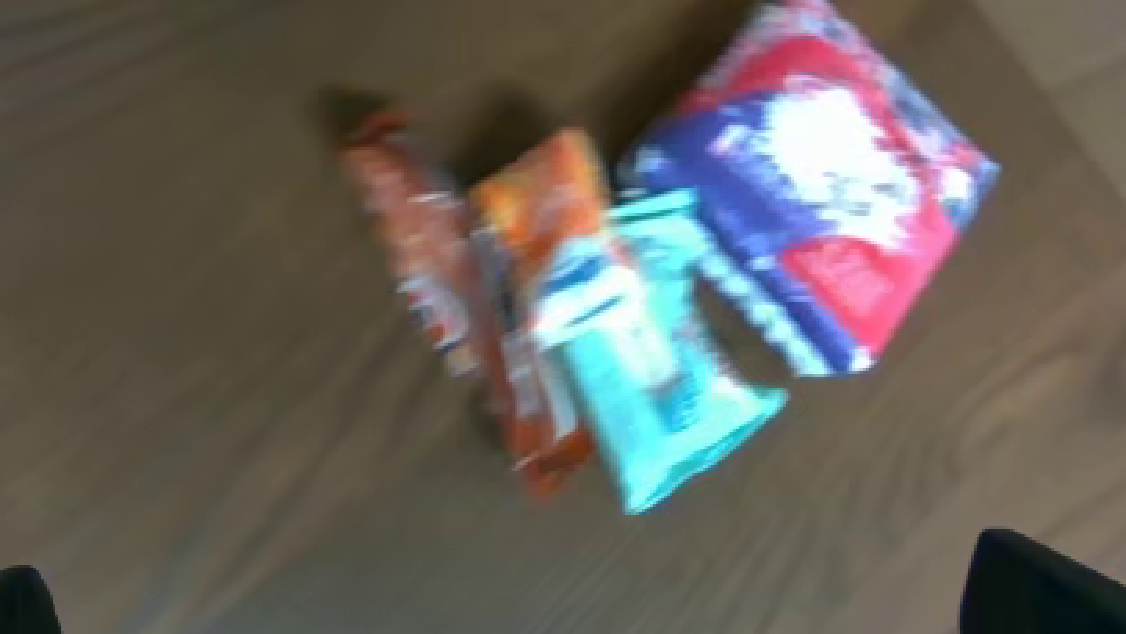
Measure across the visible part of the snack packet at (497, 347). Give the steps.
Actual size: about 16.9 cm
Endpoints: (362, 125), (571, 468)
Size in the image = sqrt((571 - 362)^2 + (468 - 125)^2) = 402 px
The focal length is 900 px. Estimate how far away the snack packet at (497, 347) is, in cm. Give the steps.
Depth = focal length * actual size / size in the image = 900 * 16.9 / 402 = 37.8 cm
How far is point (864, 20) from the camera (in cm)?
46.9
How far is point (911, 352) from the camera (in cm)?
44.2
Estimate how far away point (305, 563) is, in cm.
36.9
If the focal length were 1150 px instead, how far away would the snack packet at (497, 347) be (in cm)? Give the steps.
Depth = focal length * actual size / size in the image = 1150 * 16.9 / 402 = 48.3 cm
